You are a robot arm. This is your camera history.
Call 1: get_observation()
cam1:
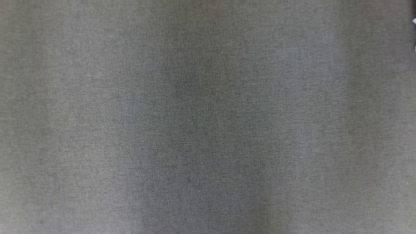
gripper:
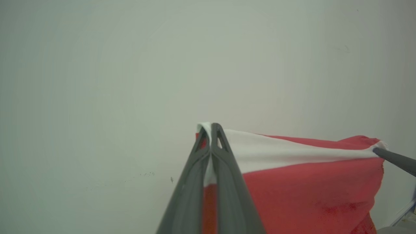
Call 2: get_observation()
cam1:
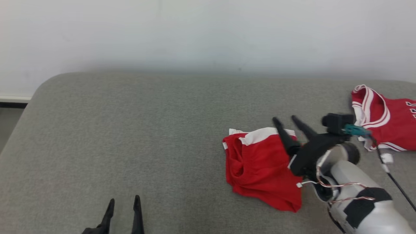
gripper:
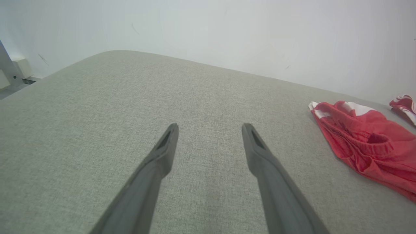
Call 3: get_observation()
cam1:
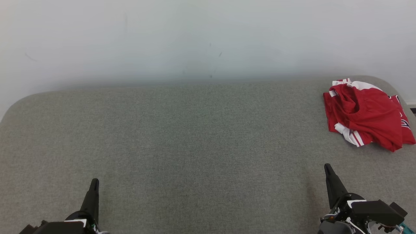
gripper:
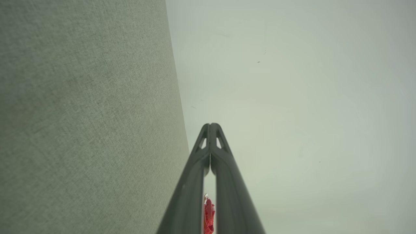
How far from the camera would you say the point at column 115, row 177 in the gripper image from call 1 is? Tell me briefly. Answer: Around 27.0 cm.
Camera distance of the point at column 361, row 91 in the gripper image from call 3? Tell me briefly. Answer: 43.7 cm from the camera.
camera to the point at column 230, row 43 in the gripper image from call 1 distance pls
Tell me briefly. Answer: About 41.9 cm from the camera.
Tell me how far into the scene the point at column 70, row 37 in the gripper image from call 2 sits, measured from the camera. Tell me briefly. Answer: Estimated at 60.4 cm.
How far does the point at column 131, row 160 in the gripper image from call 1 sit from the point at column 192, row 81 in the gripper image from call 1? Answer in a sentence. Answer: They're about 23.7 cm apart.
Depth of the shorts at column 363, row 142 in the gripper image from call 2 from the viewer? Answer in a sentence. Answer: The shorts at column 363, row 142 in the gripper image from call 2 sits about 20.1 cm away.
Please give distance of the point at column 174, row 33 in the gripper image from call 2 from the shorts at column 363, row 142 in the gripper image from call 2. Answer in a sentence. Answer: My estimate is 62.5 cm.
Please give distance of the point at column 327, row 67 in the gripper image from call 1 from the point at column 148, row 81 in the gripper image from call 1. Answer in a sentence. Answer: It comes to 53.5 cm.
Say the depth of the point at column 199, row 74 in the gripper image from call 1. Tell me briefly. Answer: Around 41.0 cm.
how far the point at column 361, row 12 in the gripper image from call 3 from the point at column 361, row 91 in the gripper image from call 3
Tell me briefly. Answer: Best guess: 20.8 cm.
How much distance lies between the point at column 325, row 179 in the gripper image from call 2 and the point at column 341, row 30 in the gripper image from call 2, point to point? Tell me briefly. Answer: 60.6 cm or so.
